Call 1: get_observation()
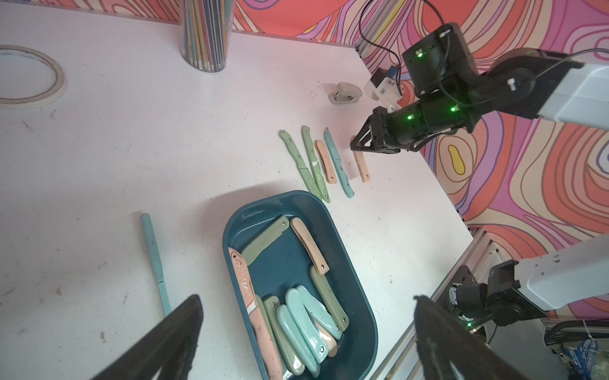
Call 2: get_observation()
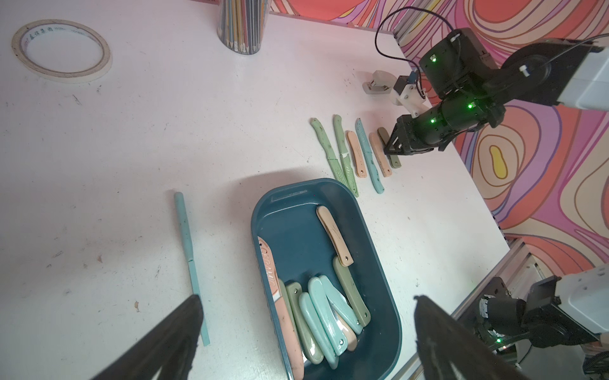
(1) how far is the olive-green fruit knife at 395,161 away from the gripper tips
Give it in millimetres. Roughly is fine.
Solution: 444
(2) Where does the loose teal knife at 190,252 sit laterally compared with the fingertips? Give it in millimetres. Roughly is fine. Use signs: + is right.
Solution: -142
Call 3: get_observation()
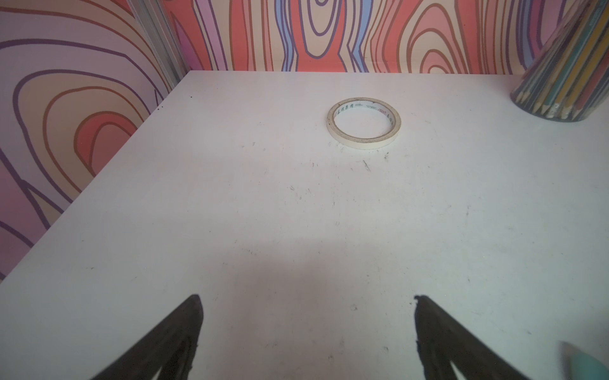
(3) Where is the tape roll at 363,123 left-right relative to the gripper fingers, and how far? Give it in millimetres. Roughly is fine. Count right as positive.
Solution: 77
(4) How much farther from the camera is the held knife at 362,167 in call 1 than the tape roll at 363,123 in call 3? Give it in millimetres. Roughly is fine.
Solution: 215
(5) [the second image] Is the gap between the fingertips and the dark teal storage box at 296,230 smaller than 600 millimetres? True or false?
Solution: True.
